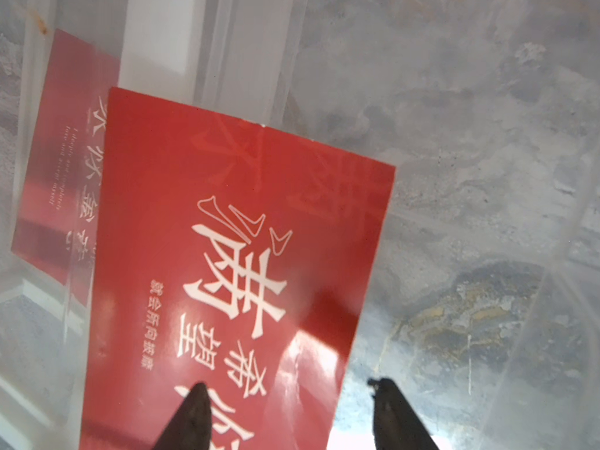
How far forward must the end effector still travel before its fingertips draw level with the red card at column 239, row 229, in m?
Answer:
0.027
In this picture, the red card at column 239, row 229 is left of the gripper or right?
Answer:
left
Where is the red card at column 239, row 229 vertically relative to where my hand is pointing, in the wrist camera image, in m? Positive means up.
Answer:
0.030
